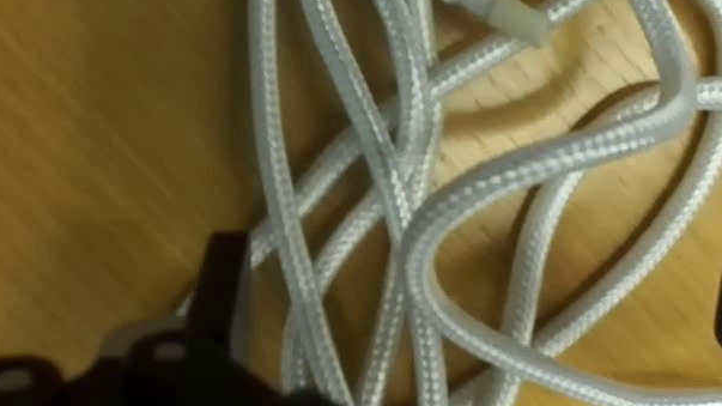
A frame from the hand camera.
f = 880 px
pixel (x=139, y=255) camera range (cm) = 18.8
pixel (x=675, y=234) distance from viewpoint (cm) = 19.9
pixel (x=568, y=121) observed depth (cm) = 19.7
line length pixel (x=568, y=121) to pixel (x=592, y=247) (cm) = 2.9
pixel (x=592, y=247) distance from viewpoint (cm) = 20.3
